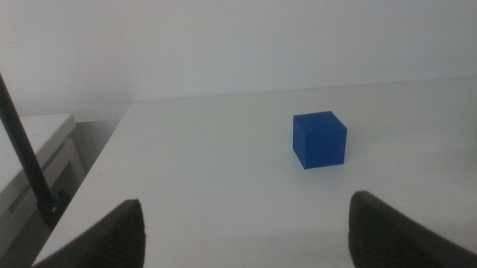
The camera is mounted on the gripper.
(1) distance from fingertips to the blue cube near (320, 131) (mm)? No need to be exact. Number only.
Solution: 290
